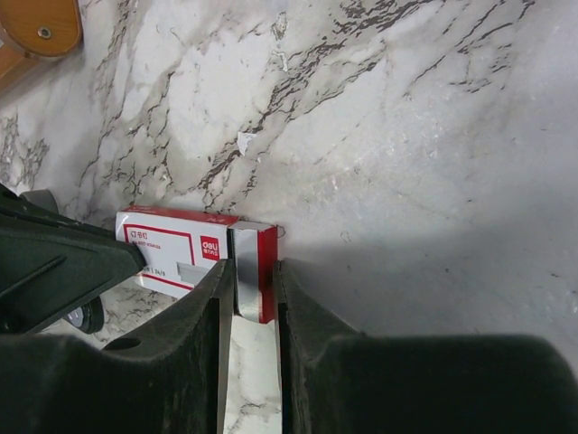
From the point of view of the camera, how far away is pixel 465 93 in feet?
0.337

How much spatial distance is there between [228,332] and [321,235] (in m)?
0.046

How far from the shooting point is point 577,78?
0.089 metres

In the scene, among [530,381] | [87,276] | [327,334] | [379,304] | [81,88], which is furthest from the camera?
[81,88]

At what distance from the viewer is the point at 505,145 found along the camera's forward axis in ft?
0.327

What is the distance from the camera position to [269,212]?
15.1cm

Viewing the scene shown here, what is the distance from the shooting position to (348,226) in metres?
0.132

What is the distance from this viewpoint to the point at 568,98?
3.56 inches

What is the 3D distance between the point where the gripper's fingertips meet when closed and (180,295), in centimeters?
5.1

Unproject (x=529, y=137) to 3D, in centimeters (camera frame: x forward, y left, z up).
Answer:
(9.6, -5.8, 1.9)

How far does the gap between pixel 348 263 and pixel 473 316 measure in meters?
0.041

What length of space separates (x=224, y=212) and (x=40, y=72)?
18.7 centimetres

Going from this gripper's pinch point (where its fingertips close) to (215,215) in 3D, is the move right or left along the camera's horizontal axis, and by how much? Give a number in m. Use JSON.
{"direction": "left", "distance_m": 0.019}

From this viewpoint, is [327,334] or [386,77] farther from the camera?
[386,77]

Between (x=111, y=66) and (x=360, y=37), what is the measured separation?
0.466 ft

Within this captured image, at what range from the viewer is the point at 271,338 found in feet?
0.541

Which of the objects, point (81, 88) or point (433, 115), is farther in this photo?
point (81, 88)

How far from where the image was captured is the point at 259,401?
0.582ft

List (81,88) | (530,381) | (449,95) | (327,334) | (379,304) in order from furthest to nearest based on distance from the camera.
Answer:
1. (81,88)
2. (379,304)
3. (449,95)
4. (327,334)
5. (530,381)

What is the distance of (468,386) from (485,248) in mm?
85

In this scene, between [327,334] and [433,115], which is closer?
[327,334]

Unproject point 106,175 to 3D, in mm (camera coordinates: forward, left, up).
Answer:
(223, 107, 24)

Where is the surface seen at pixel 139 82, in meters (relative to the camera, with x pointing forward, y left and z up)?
(0.187, 0.073, 0.065)

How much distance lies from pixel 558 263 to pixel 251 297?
102 millimetres

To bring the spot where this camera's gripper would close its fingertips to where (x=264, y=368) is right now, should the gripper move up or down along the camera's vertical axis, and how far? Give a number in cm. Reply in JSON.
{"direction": "down", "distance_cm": 4.7}

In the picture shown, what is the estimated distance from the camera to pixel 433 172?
0.366 ft

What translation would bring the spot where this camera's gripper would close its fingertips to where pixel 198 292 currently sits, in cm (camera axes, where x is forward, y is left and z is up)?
(-4.2, 1.2, -0.1)
